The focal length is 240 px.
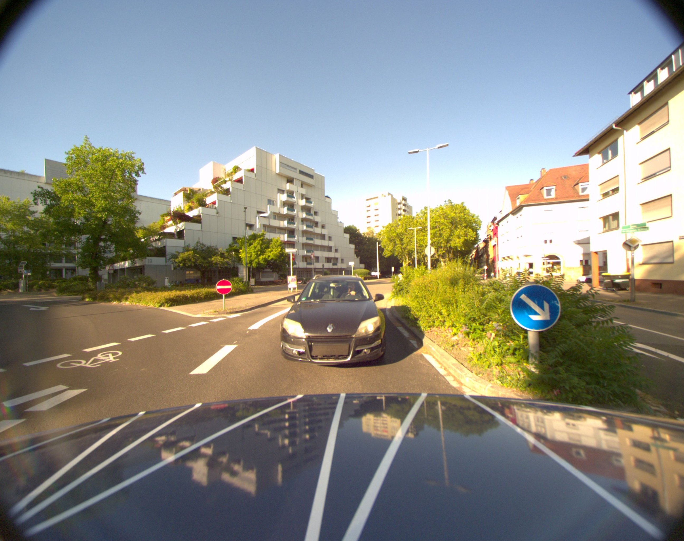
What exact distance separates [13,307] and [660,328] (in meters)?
30.3

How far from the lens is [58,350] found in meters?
5.63

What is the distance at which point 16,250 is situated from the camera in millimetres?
38553

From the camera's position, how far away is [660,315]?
9438 mm

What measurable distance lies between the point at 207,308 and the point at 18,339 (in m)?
5.55

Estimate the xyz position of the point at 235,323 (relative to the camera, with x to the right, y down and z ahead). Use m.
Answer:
(-3.59, 1.67, 8.00)

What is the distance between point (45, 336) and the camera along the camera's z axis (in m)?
7.01

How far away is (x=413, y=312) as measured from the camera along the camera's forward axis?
599 cm

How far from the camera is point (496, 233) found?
2194 inches

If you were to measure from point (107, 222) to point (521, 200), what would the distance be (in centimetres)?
5655

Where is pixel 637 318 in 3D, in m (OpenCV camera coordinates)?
(10.75, 1.67, 8.76)

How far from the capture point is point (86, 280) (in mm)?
32920

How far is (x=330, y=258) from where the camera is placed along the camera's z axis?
204 feet

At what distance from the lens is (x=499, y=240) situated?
169ft

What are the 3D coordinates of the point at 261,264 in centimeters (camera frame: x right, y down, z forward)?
(-1207, -134, 3561)

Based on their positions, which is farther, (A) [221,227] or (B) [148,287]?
(A) [221,227]

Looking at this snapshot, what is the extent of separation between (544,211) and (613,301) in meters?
29.5

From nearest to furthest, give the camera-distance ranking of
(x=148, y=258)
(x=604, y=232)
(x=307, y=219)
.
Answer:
1. (x=604, y=232)
2. (x=148, y=258)
3. (x=307, y=219)

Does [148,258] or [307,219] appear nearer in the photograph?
[148,258]

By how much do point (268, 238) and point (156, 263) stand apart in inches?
618

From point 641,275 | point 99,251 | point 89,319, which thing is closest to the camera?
point 89,319

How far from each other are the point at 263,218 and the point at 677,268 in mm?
47908
